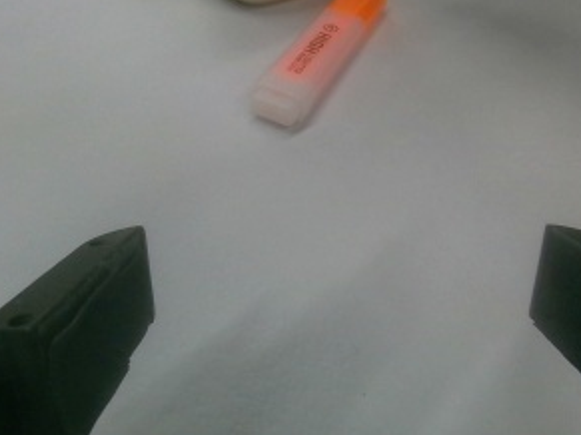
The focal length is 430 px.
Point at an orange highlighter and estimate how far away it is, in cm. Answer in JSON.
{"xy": [292, 86], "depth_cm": 17.9}
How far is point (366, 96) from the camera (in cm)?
20.0
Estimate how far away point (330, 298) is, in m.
0.14
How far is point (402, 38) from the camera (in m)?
0.23
